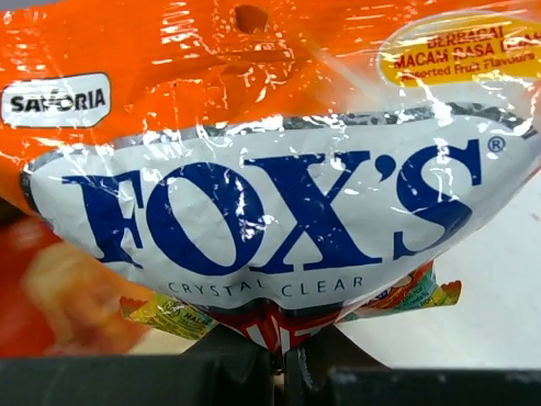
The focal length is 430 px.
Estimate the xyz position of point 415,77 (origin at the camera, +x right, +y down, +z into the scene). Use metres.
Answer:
(0.025, -0.022, 0.074)

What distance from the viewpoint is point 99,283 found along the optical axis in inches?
11.24

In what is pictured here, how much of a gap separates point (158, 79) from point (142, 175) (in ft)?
0.061

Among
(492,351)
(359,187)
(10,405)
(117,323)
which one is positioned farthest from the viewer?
(492,351)

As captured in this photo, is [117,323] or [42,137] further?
[117,323]

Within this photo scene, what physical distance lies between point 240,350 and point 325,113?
0.045 m

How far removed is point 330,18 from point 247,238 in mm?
43

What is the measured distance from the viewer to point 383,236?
0.238 feet

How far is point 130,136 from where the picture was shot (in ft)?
0.251

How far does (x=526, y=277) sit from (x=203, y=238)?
489mm

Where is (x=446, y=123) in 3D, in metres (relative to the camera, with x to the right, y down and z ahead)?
(0.029, -0.013, 0.071)

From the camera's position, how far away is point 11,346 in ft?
0.930

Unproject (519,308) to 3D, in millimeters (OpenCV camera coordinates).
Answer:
(271, 115, 453)

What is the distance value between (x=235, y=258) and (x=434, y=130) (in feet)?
0.129

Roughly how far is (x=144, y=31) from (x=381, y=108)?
4.6cm

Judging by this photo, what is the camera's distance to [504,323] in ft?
1.483

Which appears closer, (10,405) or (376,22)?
(10,405)

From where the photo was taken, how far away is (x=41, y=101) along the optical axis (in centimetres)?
8.2

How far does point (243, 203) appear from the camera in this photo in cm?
7.2

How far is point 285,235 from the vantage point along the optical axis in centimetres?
7.2

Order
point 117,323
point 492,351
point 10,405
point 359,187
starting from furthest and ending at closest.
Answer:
point 492,351 → point 117,323 → point 359,187 → point 10,405

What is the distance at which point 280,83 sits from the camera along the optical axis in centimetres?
7.7
